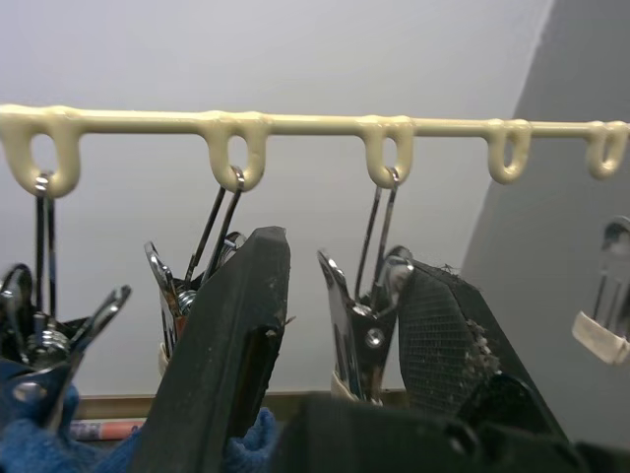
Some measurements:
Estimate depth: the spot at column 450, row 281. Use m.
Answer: Approx. 0.082 m.
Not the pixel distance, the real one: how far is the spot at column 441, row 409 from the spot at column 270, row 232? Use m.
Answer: Approx. 0.053 m.
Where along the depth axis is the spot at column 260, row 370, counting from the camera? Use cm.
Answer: Approx. 6.6 cm.
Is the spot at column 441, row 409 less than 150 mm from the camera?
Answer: Yes.
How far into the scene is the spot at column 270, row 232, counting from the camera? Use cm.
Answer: Approx. 9.4 cm.
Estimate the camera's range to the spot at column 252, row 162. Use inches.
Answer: Approx. 5.3 in.
